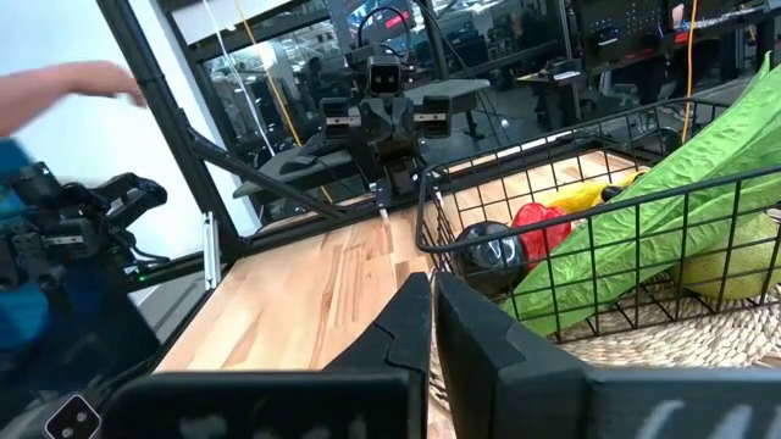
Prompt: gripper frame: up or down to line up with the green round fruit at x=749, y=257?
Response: down

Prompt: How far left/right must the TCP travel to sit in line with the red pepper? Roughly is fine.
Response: 11 cm to the right

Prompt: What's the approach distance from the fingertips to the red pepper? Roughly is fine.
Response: 25 cm

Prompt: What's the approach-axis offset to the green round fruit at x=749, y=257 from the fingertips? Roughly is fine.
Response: 14 cm

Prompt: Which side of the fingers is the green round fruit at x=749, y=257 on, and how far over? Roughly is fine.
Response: 23 cm to the right

